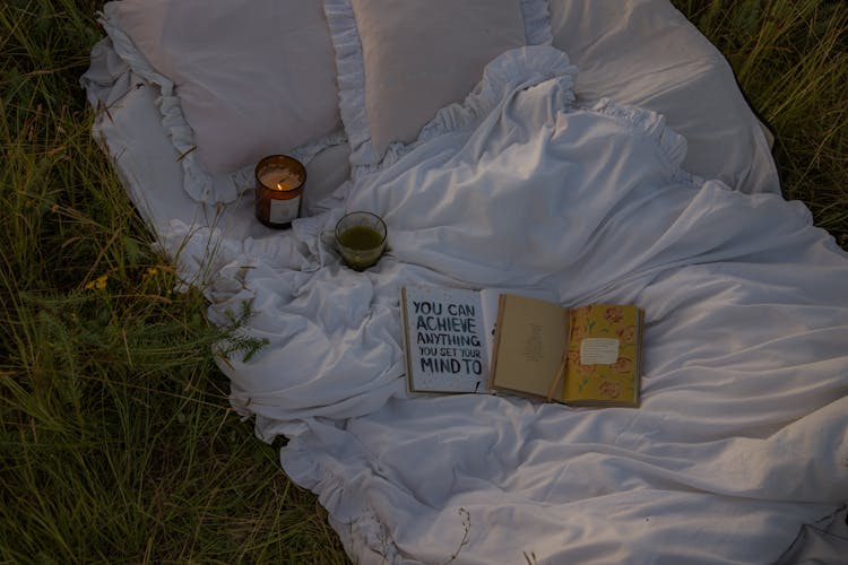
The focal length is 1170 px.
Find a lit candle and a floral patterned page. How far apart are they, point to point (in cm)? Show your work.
Lit candle: at (278, 190), depth ≈ 222.1 cm
Floral patterned page: at (604, 355), depth ≈ 208.7 cm
Gap across the image ≈ 67.0 cm
Depth gap = 222.1 − 208.7 = 13.4 cm
Straight-line distance = √(gap across the image² + depth gap²) = √(67.0² + 13.4²) = 68.3 cm
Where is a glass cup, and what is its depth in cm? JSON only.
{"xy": [361, 238], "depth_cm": 221.3}
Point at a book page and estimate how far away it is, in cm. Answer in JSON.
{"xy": [529, 345], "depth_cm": 212.1}
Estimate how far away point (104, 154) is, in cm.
223.3
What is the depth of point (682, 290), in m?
2.084
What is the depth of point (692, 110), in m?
2.274
